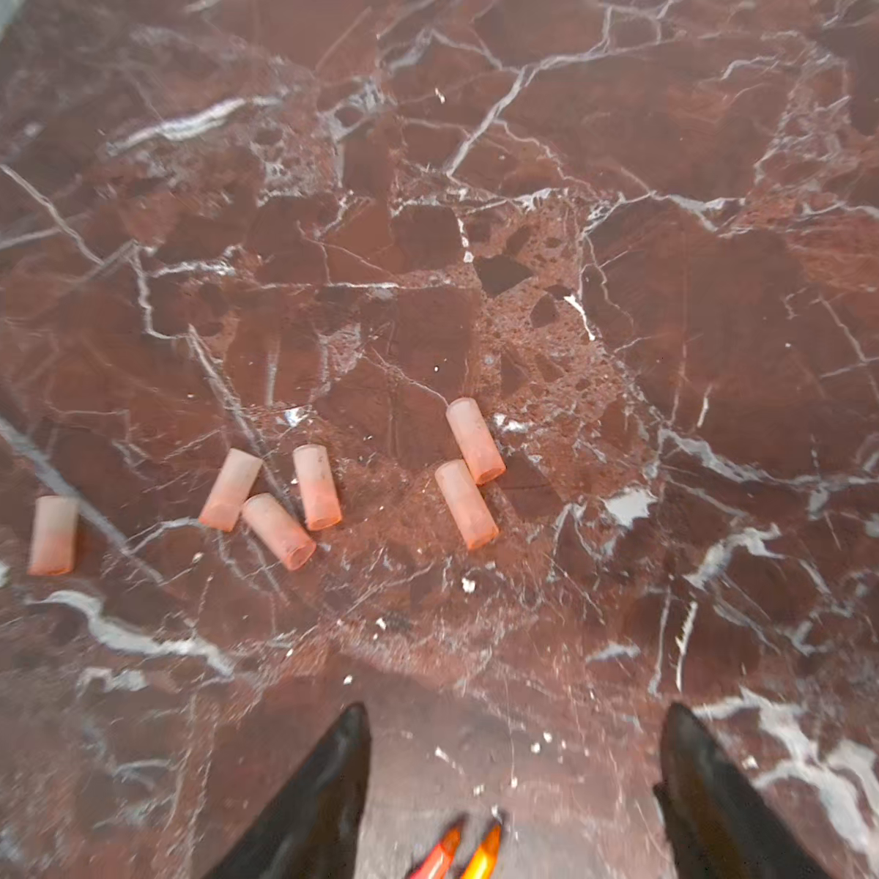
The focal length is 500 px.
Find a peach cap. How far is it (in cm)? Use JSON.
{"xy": [466, 419], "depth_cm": 22.9}
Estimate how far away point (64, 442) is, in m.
0.28
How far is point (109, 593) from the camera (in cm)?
24.8
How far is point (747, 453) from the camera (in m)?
0.22
